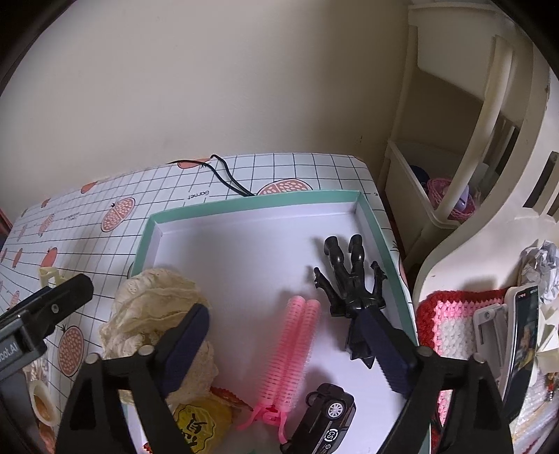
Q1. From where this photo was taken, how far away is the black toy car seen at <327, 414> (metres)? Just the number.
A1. 0.096

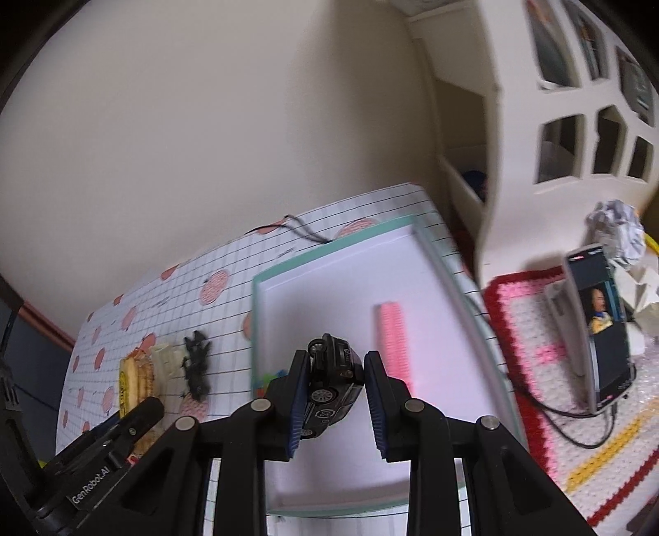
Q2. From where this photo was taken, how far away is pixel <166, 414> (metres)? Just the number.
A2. 0.287

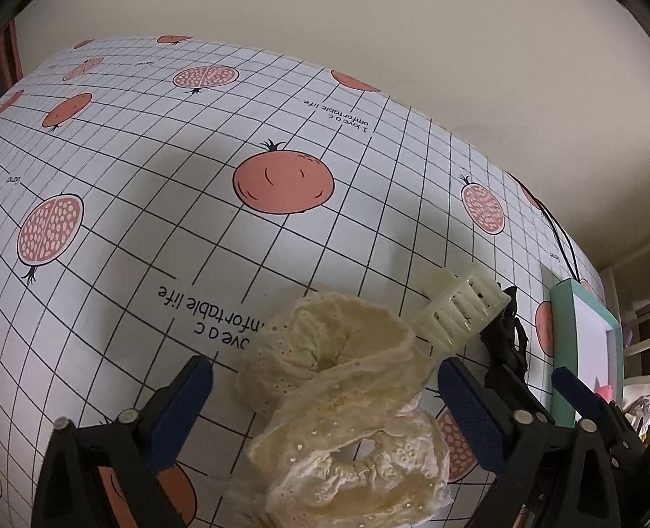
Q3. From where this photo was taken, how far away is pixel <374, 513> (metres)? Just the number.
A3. 0.074

